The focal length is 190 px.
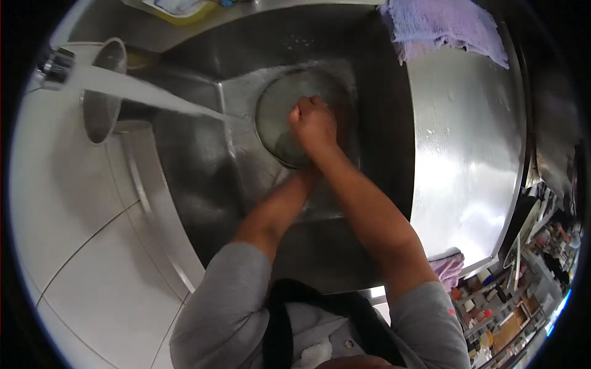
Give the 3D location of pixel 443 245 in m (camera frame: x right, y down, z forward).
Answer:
(0.306, 0.124, 0.300)

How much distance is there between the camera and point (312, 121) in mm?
319

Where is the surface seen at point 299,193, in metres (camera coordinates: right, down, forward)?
(-0.001, 0.014, 0.396)

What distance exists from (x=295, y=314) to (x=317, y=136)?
0.912 ft

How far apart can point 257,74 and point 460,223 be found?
2.086 feet

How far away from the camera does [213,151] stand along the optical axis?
0.462 m

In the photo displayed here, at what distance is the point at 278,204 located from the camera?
0.342 meters

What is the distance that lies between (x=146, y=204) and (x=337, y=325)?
1.286ft

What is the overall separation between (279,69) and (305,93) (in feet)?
0.349

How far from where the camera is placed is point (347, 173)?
298mm

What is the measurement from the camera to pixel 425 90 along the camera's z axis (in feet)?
0.651

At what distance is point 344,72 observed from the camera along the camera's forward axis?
0.447 metres

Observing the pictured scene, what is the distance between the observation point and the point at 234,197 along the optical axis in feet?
1.809

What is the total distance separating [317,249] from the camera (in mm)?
626

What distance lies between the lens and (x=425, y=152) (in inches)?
9.26

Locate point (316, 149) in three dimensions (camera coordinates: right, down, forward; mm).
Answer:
(30, -64, 323)

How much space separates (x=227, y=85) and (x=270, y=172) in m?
0.321
